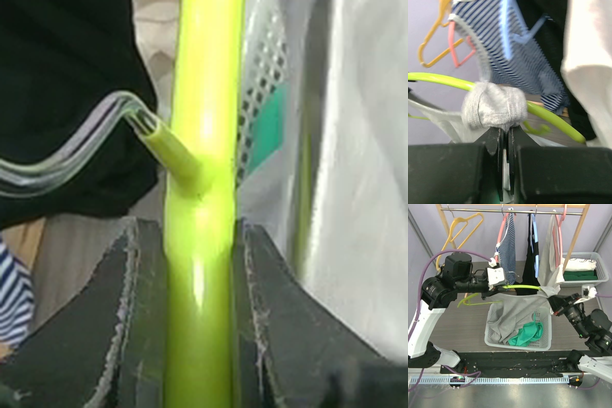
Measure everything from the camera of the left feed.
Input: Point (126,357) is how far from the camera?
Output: About 0.086 m
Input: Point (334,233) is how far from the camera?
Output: About 0.206 m
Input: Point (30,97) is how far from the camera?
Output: About 0.516 m
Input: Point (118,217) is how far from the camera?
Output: About 0.631 m
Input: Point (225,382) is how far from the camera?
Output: About 0.116 m
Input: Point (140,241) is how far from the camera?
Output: About 0.128 m
